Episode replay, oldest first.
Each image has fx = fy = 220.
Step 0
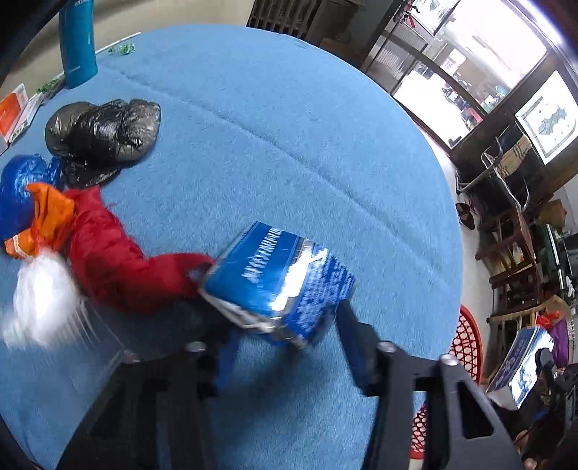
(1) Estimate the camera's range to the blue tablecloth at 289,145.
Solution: About 180 millimeters
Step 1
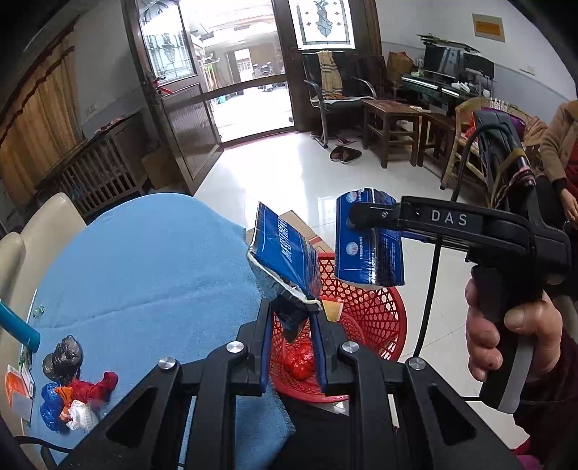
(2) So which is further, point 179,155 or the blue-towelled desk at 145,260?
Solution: Point 179,155
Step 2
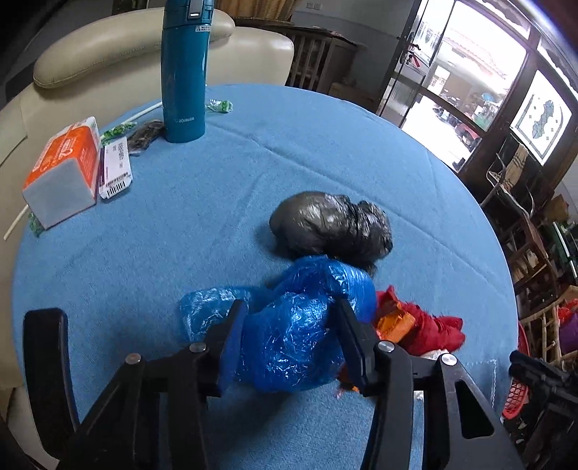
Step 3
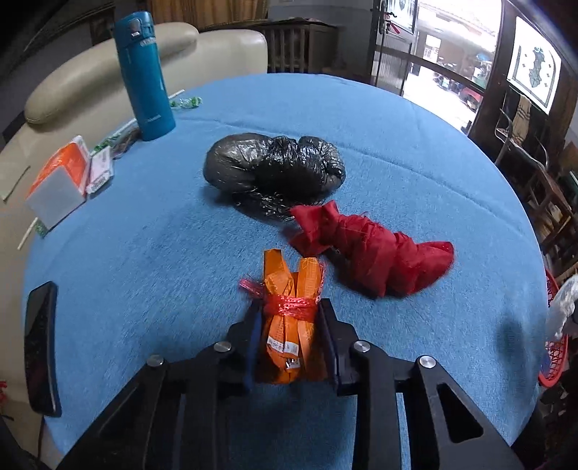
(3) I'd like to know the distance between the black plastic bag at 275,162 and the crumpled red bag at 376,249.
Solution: About 97 millimeters
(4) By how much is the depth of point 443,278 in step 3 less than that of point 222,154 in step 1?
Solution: 2096 millimeters
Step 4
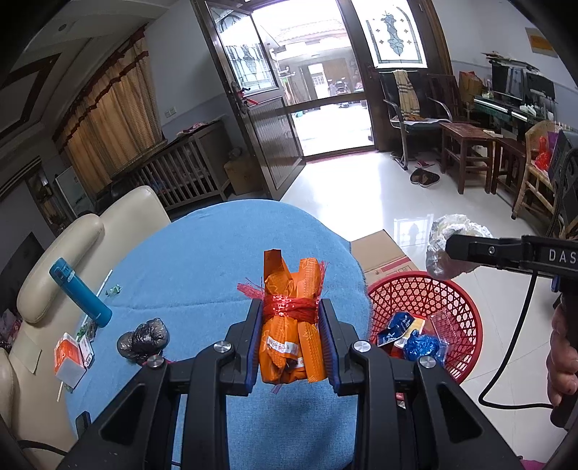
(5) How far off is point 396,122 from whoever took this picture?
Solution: About 1673 millimeters
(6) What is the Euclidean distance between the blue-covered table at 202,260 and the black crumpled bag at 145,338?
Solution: About 245 millimeters
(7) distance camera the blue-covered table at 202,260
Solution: About 517 millimeters
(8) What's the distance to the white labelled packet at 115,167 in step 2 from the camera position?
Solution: About 194 millimeters
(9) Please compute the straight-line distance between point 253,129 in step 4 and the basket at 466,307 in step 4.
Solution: About 1743 millimeters
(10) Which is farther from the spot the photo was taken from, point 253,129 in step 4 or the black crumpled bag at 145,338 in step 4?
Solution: Point 253,129 in step 4
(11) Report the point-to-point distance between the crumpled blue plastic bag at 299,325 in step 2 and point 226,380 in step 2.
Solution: About 45 millimeters
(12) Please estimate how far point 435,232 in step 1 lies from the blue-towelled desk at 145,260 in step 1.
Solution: About 454 millimeters
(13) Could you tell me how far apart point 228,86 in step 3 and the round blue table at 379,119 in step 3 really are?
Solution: About 382 millimeters
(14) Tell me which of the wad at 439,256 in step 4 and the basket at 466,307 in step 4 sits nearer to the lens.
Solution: The wad
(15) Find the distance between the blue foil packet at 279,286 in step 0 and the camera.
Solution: About 102 millimeters
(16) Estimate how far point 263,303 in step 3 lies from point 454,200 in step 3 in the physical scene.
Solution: About 243 millimeters
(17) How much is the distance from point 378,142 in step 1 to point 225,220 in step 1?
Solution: About 2015 millimeters
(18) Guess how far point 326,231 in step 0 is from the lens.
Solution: About 156 millimeters
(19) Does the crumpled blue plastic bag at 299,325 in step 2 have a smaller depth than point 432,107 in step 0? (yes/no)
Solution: Yes
